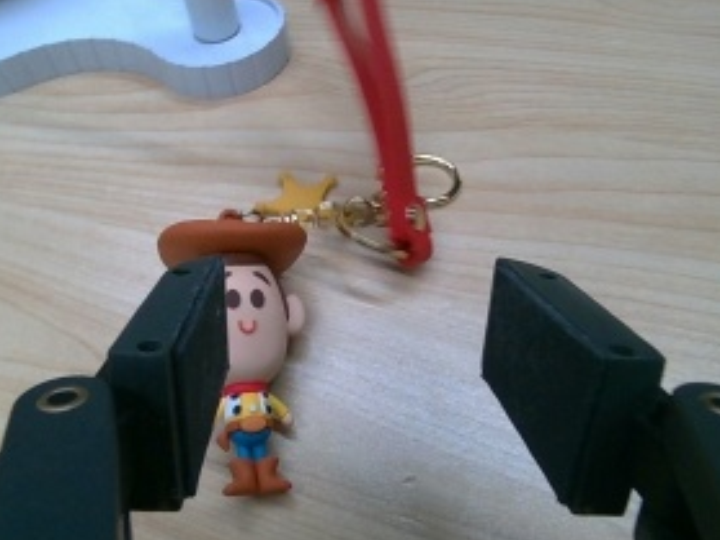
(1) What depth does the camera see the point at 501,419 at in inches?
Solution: around 5.7 inches
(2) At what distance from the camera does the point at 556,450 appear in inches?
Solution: around 3.3 inches
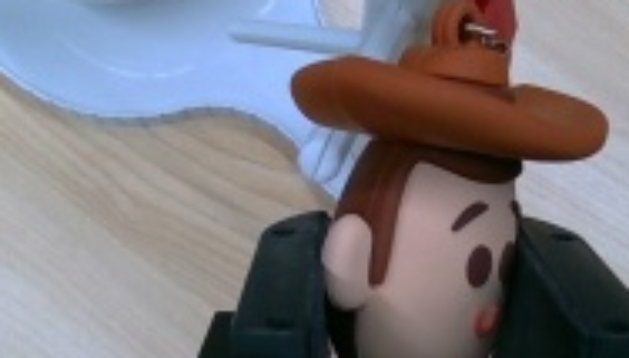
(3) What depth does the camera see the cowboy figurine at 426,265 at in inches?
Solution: around 3.5 inches
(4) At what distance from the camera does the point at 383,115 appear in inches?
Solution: around 3.5 inches
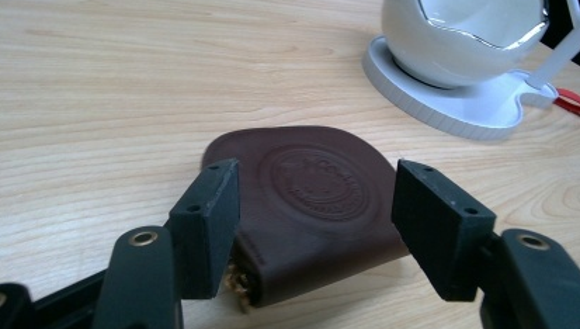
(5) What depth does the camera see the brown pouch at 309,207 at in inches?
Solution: around 5.4 inches
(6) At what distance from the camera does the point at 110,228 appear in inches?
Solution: around 5.5 inches
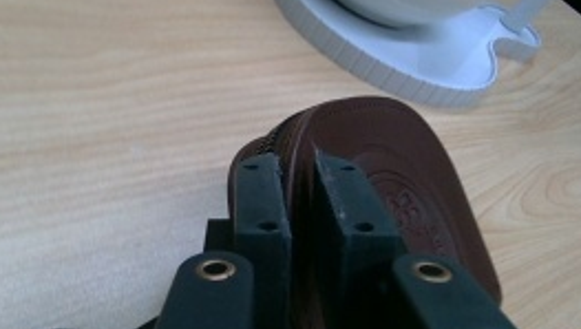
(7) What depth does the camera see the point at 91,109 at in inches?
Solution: around 7.0 inches
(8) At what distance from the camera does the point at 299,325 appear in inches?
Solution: around 3.6 inches
